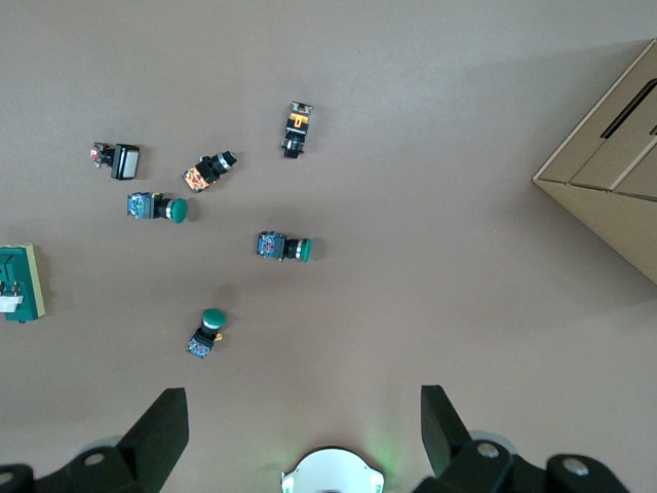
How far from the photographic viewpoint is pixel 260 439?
2.371 feet

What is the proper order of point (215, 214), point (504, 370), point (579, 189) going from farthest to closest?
point (504, 370)
point (215, 214)
point (579, 189)

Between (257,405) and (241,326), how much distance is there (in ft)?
0.51

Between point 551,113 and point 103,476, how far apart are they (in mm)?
656

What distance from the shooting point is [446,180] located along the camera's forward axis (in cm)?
59.8

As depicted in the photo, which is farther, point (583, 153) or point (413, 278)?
point (413, 278)

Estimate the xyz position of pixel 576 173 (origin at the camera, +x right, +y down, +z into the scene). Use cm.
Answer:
(31.6, -9.7, 50.7)

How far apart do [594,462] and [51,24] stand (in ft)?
2.41

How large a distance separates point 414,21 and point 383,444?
69.5 cm

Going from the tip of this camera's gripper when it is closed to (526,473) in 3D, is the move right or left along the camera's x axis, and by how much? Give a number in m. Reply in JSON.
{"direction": "right", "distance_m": 0.061}

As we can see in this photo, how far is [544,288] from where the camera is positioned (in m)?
0.64

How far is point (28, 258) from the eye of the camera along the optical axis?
0.62 meters

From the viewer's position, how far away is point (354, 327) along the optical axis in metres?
0.66

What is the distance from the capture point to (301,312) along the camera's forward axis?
0.66 meters

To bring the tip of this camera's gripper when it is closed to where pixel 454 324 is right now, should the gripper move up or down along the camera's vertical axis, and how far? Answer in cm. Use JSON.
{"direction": "down", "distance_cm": 6.6}

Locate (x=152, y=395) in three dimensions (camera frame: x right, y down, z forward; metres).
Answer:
(-0.317, 0.263, 0.701)

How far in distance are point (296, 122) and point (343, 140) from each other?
78 millimetres

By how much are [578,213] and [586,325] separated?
0.21 meters

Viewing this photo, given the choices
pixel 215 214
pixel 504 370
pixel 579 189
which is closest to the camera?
pixel 579 189

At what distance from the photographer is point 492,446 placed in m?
0.10

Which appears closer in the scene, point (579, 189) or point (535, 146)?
point (579, 189)

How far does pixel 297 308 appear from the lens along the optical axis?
0.66 m

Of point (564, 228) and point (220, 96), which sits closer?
point (220, 96)

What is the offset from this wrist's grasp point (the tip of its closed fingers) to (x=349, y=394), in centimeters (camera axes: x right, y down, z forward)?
(4.3, 19.8, 53.3)

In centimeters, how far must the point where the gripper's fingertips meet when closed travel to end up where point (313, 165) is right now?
46.8

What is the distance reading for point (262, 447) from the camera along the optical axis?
2.386 feet

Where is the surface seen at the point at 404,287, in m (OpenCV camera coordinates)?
(0.120, 0.063, 0.643)
